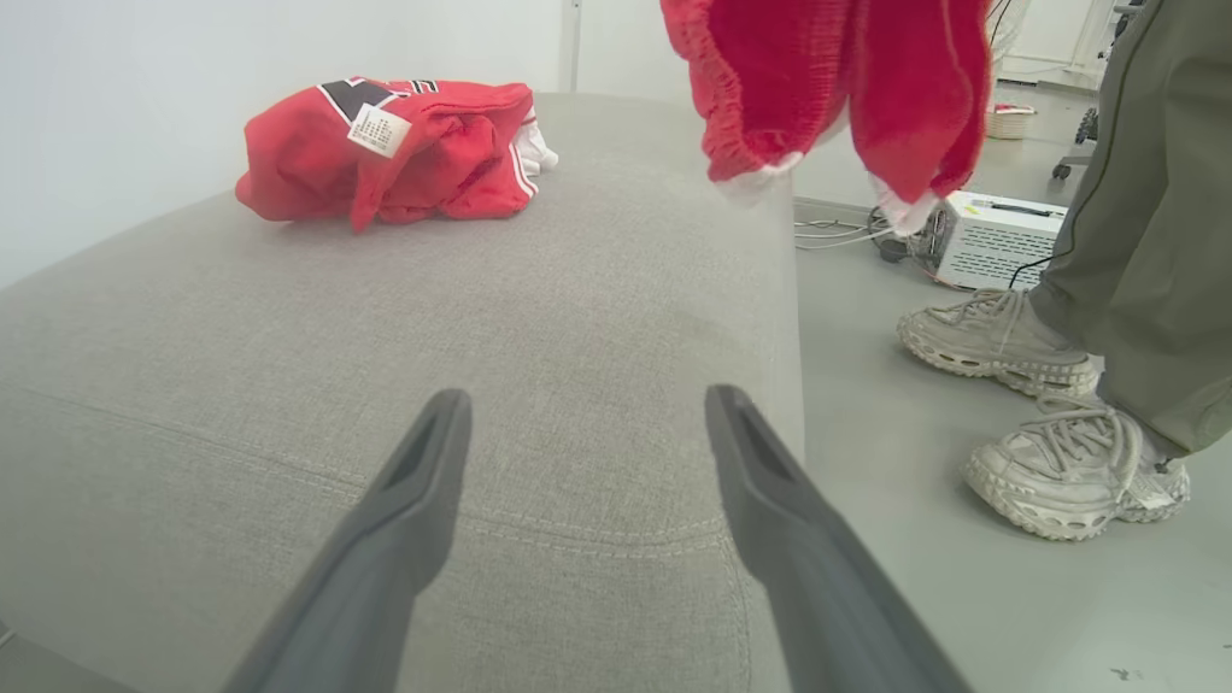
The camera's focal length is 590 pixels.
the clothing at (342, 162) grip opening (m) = 0.096
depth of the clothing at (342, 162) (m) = 0.372
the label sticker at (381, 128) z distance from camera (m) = 0.368
